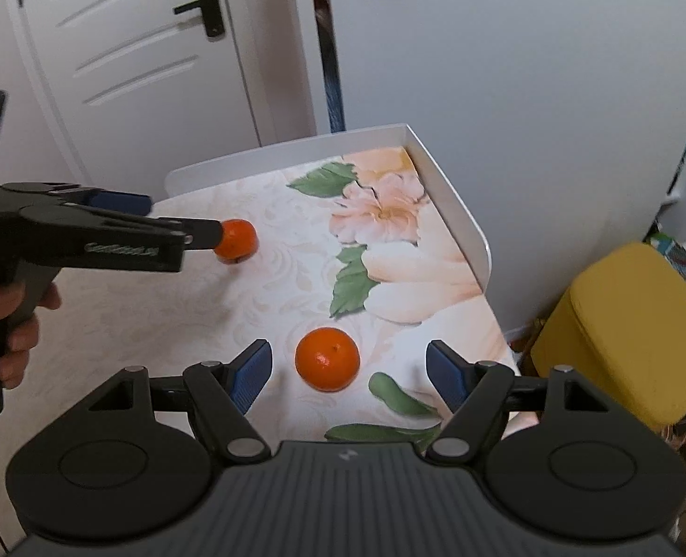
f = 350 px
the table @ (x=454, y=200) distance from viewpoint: 25.6cm
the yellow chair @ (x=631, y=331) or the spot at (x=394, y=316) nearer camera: the spot at (x=394, y=316)
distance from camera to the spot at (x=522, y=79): 38.6cm
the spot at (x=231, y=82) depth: 100.5cm
